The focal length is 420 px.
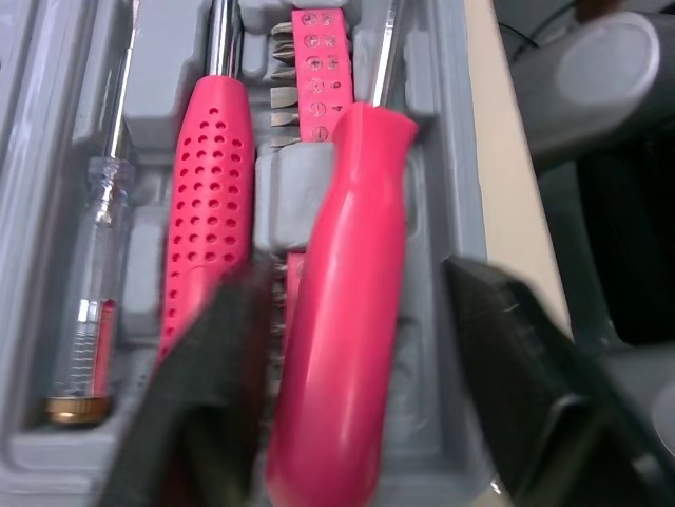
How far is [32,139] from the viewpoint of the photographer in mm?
110

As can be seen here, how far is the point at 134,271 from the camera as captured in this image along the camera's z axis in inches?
4.17

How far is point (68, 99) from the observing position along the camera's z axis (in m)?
0.118

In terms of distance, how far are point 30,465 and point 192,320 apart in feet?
0.185

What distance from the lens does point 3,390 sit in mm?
96

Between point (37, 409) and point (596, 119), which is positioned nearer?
point (37, 409)

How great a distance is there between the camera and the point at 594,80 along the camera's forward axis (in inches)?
10.94

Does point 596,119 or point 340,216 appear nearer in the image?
point 340,216

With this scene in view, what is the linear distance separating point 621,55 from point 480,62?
0.204 meters

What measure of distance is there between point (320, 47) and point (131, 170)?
0.214 feet

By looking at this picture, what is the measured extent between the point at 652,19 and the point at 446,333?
11.47 inches

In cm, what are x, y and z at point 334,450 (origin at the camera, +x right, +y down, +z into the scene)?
(-0.1, 3.6, 7.6)

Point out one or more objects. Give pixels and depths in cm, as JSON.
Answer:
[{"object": "pink screwdriver", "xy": [338, 318], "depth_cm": 8.2}]

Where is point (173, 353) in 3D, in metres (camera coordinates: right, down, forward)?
(-0.026, 0.016, 0.065)

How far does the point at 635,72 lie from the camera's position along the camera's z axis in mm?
260

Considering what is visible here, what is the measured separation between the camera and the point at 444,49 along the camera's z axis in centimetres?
12.9

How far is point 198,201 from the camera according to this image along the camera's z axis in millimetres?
108

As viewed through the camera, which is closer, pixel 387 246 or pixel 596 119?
pixel 387 246
